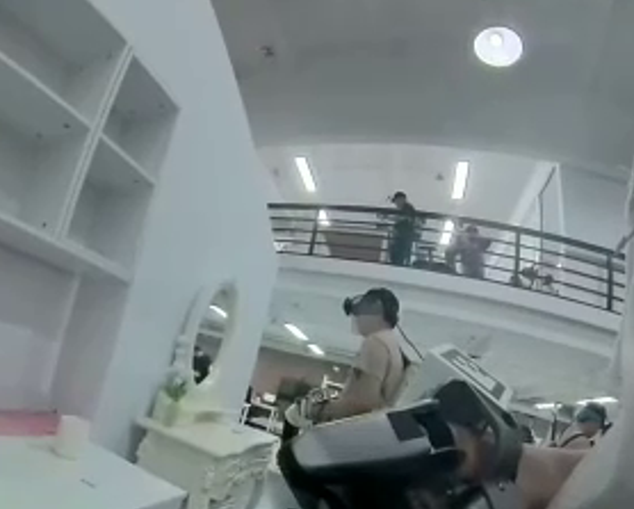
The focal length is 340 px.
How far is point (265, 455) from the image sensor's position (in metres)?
1.775

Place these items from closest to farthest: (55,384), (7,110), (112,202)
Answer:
(7,110) < (55,384) < (112,202)

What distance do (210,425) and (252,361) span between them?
96.2cm

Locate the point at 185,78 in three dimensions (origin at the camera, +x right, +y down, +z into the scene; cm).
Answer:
(-53.1, -84.5, 153.9)

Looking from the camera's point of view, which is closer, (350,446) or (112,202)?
(350,446)

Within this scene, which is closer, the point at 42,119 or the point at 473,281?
the point at 42,119

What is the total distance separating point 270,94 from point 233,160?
3.916 metres

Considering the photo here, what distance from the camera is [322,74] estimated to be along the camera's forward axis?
17.687ft

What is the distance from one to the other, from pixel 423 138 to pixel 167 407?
17.016 feet

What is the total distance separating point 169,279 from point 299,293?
3.555 metres

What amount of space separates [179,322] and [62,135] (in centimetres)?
103.4

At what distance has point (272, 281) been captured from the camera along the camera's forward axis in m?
2.888

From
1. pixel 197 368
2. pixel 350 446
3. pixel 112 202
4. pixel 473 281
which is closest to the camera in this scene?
pixel 350 446

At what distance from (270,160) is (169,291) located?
192.60 inches

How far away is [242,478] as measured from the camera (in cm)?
145.6

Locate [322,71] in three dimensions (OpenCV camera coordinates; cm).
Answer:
(22.4, -270.1, 539.1)

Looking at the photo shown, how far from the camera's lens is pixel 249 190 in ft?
7.531

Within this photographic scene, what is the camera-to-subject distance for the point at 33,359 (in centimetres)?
76.2

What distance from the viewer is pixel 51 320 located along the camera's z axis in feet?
2.768

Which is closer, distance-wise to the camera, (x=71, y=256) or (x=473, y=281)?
(x=71, y=256)

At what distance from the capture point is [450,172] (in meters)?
5.683

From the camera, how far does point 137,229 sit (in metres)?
0.965

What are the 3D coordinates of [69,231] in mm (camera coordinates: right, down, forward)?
(-746, -117, 913)
